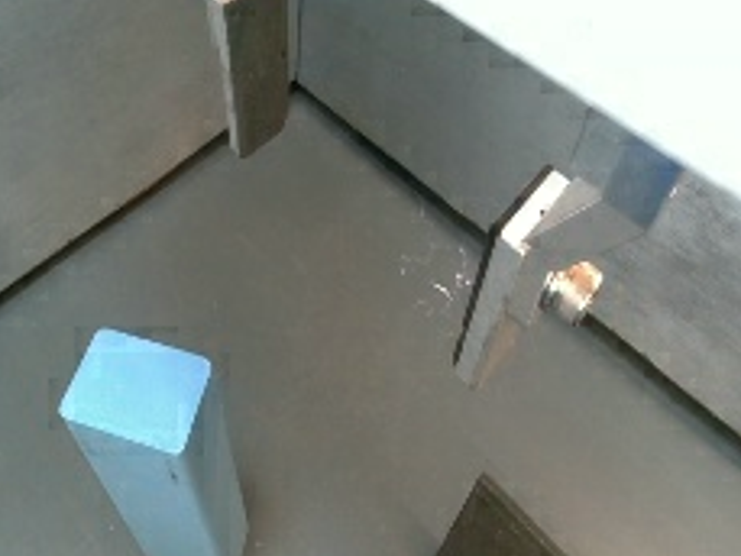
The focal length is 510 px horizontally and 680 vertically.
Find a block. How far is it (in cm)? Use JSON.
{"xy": [147, 418], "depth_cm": 14.8}
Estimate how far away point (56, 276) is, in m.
0.307
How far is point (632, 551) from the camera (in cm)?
23.1
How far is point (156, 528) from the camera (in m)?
0.191
